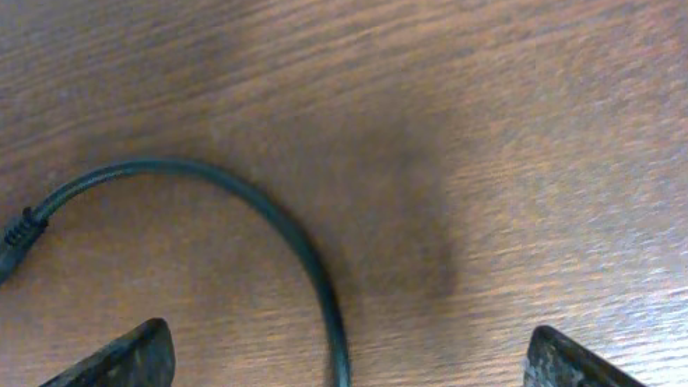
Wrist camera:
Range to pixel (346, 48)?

5.5 in.

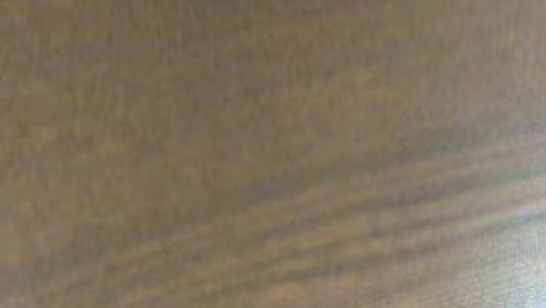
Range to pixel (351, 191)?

11.3 in.

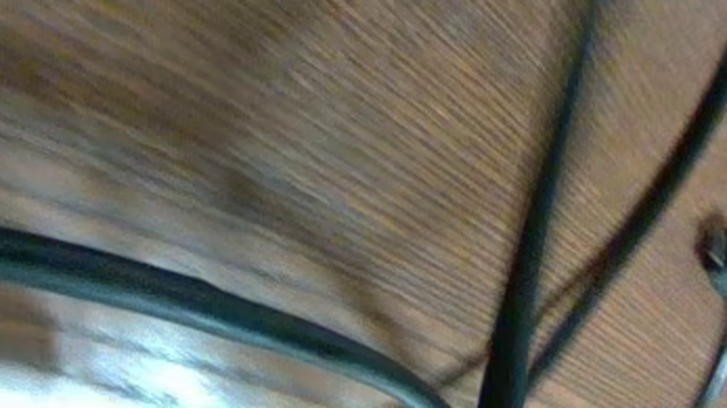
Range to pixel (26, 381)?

3.8 in.

